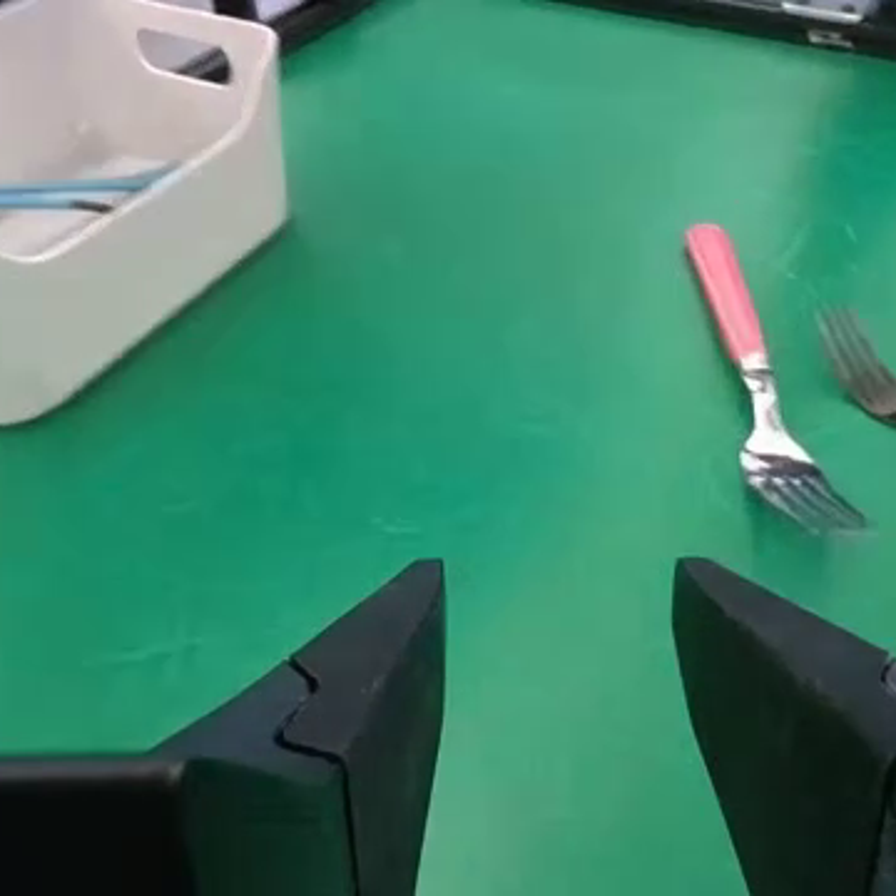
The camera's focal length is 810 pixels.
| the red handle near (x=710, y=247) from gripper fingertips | 28 cm |
